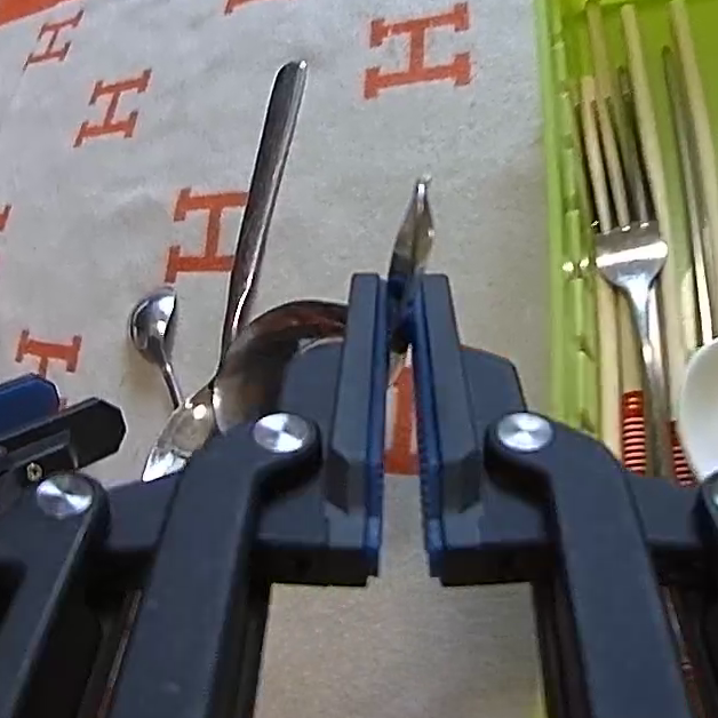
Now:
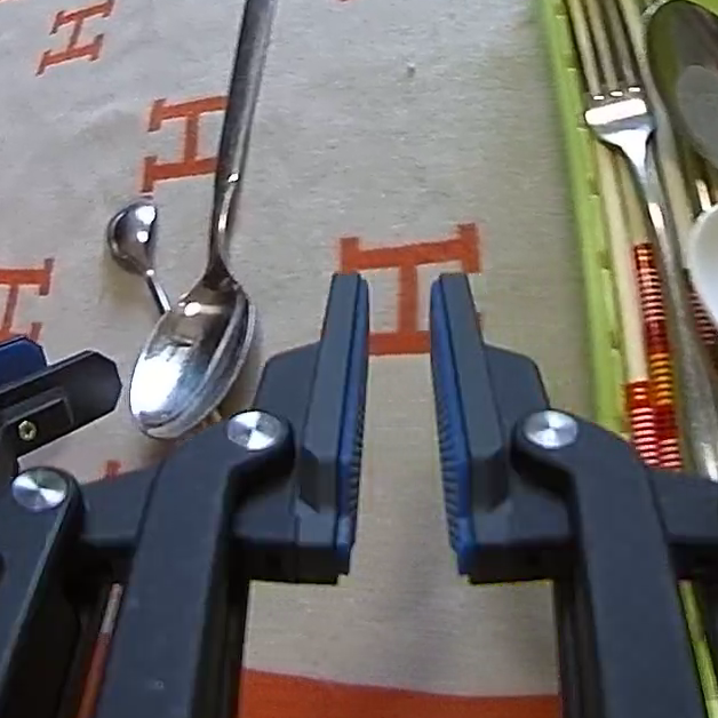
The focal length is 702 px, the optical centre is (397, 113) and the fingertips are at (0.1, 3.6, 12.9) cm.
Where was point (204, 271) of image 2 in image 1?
[215, 372]
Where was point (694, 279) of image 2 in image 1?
[680, 425]
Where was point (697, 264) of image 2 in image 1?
[686, 405]
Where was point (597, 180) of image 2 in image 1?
[593, 326]
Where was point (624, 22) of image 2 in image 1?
[640, 144]
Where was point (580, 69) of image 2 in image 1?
[589, 201]
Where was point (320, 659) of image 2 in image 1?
out of view
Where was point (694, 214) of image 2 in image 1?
[690, 352]
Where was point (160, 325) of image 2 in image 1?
[171, 420]
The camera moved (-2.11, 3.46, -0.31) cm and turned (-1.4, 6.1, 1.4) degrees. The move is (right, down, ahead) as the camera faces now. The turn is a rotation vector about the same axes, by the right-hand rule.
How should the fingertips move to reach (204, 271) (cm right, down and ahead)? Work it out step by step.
Same point in image 1: (215, 372)
Lens distortion: too large to triangulate
Estimated depth ≈ 23.7 cm
Right of the camera ≈ -6.8 cm
Down from the camera ≈ 5.6 cm
Offset = (right, down, depth) − fingertips = (-6.8, 5.6, 23.7) − (0.1, 3.6, 12.9) = (-6.9, 2.0, 10.8) cm
Between the fingers? no
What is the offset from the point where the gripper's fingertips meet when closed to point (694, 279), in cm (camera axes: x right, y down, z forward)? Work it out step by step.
Same point in image 1: (680, 425)
Lens distortion: too large to triangulate
Estimated depth ≈ 16.3 cm
Right of the camera ≈ 7.5 cm
Down from the camera ≈ 4.2 cm
Offset = (right, down, depth) − fingertips = (7.5, 4.2, 16.3) − (0.1, 3.6, 12.9) = (7.4, 0.6, 3.4) cm
Between the fingers? no
